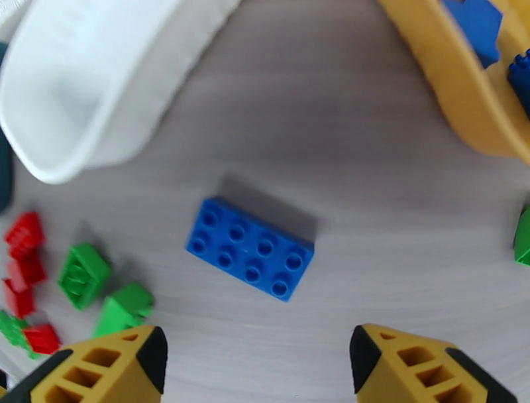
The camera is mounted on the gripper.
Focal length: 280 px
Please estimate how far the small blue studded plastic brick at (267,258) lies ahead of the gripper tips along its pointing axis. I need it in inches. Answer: Roughly 2 inches ahead of the tips.
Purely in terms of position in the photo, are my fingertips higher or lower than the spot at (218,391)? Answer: The fingertips are higher in the photo.
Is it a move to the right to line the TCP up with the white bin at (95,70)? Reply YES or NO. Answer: NO
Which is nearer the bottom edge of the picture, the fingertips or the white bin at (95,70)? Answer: The fingertips are nearer the bottom of the picture than the white bin at (95,70).
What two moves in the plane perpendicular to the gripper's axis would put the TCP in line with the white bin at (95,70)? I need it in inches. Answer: Go 5 inches left and 4 inches up.
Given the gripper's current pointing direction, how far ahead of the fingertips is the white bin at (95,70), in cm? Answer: 14 centimetres along the approach axis.
